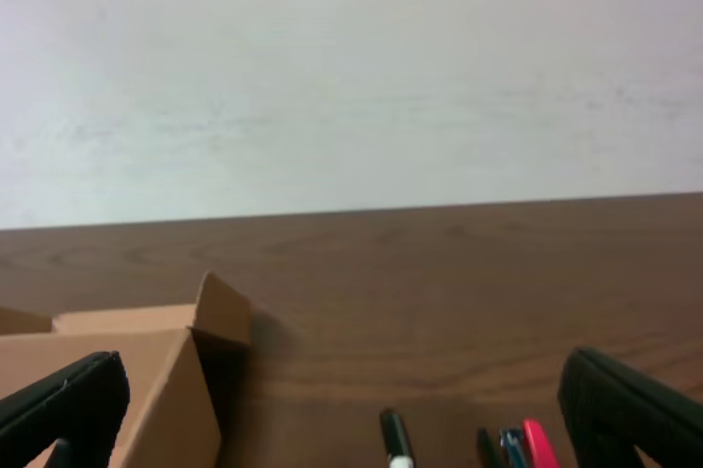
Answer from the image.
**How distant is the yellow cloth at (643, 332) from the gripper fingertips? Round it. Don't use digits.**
no yellow cloth in this image

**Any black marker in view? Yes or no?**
yes

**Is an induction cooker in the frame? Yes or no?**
no

